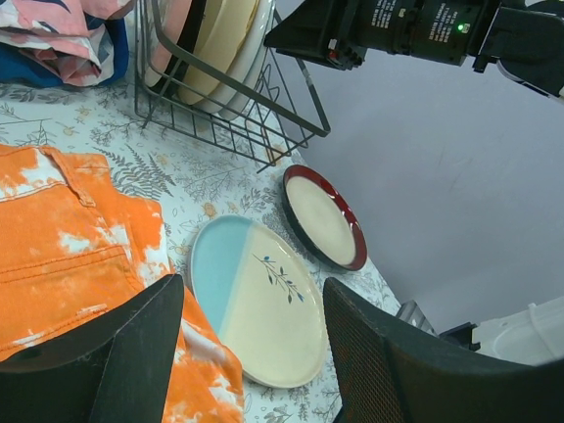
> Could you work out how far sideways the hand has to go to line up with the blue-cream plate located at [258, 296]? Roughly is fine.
right by 5 millimeters
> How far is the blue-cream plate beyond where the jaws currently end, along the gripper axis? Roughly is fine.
roughly 146 millimeters
